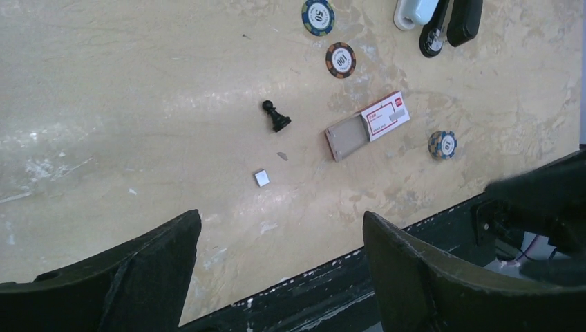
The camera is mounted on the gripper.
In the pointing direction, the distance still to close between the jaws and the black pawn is 153 mm.
